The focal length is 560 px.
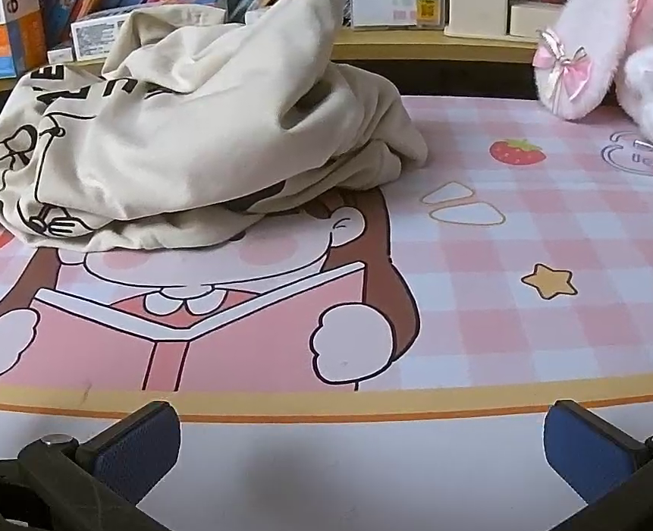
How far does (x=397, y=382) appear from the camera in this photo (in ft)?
0.663

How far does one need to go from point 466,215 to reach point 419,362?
112 millimetres

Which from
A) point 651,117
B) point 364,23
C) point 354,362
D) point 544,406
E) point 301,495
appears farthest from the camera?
point 364,23

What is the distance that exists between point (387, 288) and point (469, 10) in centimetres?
32.2

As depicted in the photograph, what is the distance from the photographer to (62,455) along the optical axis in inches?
3.15

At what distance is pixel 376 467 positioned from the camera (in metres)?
0.170

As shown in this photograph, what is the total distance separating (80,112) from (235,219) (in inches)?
5.11

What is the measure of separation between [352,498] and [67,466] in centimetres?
10.5

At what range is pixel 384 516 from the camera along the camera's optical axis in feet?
0.507

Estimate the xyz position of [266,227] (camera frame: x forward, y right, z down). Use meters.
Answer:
(0.291, -0.031, -0.019)

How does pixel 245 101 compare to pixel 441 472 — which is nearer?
pixel 441 472

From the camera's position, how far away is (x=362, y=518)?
15.5cm

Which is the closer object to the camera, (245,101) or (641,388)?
(641,388)

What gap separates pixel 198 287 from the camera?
255 mm

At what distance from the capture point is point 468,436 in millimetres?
176

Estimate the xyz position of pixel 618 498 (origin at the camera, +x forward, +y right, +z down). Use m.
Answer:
(0.066, 0.040, 0.032)

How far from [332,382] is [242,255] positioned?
3.70 inches

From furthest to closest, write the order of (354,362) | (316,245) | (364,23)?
(364,23), (316,245), (354,362)

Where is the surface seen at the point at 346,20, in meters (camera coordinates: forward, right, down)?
(0.498, 0.017, -0.230)

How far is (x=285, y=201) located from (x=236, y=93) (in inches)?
2.88

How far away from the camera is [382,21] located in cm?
47.7

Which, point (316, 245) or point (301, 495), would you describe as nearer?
point (301, 495)

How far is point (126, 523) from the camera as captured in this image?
0.065 metres
